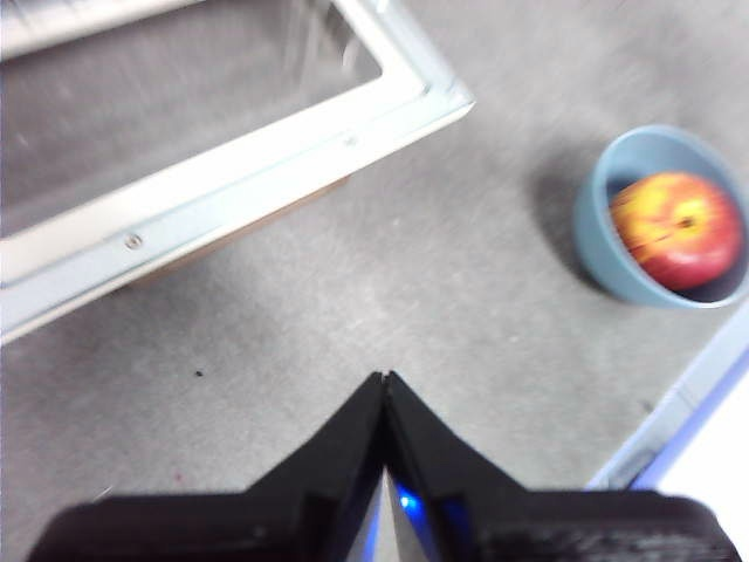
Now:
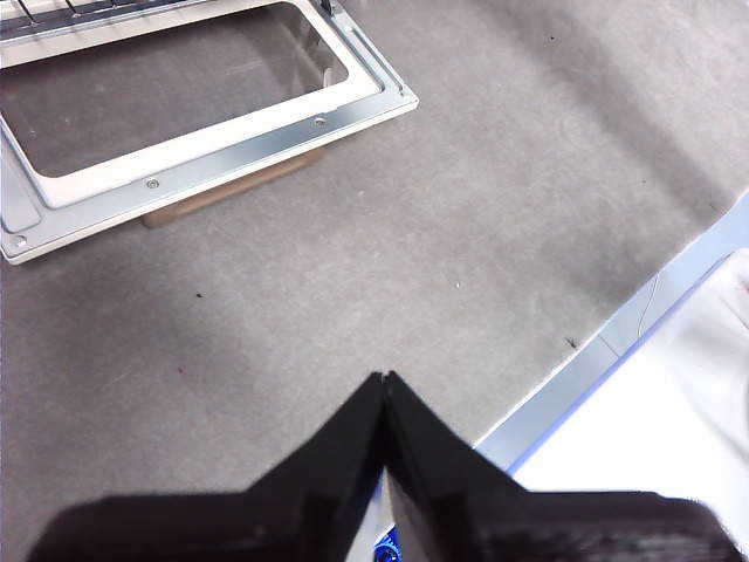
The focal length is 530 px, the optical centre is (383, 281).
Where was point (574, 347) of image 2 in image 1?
[648, 410]
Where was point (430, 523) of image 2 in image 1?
on the gripper
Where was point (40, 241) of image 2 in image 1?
out of view
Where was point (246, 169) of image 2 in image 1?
[255, 214]
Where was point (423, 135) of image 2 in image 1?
[470, 139]
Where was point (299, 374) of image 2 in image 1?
hidden
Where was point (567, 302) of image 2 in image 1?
[642, 354]
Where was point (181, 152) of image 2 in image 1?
[171, 196]
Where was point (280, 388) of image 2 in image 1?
hidden
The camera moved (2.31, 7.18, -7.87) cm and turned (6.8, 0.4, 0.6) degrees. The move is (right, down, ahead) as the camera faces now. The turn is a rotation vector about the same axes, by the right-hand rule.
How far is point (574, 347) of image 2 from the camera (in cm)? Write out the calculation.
Same point in image 1: (648, 410)
Lens distortion: small
With the camera's turn undone = (648, 410) rotated by (-6.8, -0.4, -0.6) degrees = (655, 475)
Shift in y = 475 - 347 = 128 px
Pixels from centre = 475 - 281 = 194 px
Depth = (focal length × move down - pixels from centre × move ahead) / shift = (530 × 7.18 - 194 × (-7.87)) / 128 = (3805.4 - (-1526.78)) / 128 = 5332.18 / 128 = 41.7 cm
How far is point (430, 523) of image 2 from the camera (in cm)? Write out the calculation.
Same point in image 1: it moves with the camera, so can't triangulate
Depth by eye ≈ 7.2 cm
